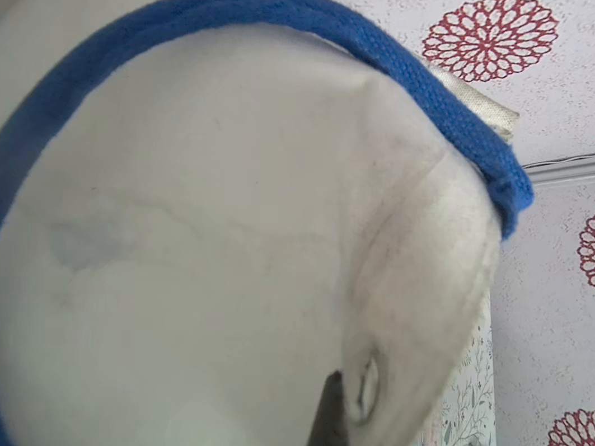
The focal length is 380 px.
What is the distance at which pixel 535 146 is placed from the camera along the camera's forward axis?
674 mm

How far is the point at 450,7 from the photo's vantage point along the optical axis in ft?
1.26

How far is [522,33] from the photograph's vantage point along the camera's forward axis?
15.97 inches

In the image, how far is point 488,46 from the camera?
435 millimetres

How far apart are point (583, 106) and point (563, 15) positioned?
230mm

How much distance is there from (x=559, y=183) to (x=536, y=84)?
36.1 cm

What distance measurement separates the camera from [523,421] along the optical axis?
759 millimetres

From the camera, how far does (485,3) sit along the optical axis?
0.37 meters

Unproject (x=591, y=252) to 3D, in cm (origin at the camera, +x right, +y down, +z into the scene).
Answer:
(60.4, 5.9, 69.2)

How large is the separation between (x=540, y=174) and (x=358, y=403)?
862 millimetres

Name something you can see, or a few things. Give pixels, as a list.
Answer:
- blue handle (256, 4)

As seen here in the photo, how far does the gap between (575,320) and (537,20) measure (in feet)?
1.95

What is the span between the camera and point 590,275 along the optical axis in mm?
690

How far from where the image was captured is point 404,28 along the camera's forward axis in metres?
0.43

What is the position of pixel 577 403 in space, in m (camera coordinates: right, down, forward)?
(0.545, 0.330, 0.687)
